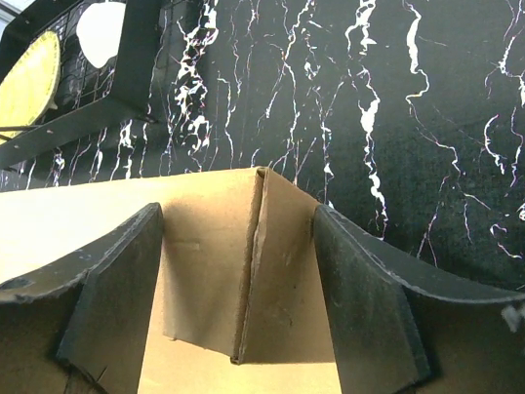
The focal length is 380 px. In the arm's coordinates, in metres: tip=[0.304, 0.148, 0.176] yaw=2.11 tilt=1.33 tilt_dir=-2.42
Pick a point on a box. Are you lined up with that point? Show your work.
Box: pixel (242, 294)
Going straight down, the gripper lands at: (238, 213)
Offset right in the image ~ 0.012 m
Offset up in the image ~ -0.031 m
Image right, in the arm's axes = (cos(yaw), sin(yaw)) = (cos(2.11), sin(2.11)) = (-0.513, 0.858)
Image up, in the arm's axes = (-sin(yaw), cos(yaw)) = (-0.858, -0.513)
Move = offset right * image right + offset up * image up = 0.012 * (-0.513, 0.858) + (-0.031) * (-0.858, -0.513) = (0.020, 0.026) m
Target = tip + move = (0.304, 0.148) + (0.020, 0.026) = (0.324, 0.174) m
Length of the move = sqrt(0.020**2 + 0.026**2) = 0.033 m
Lined up (within 0.02 m)? 0.033 >= 0.02, so no
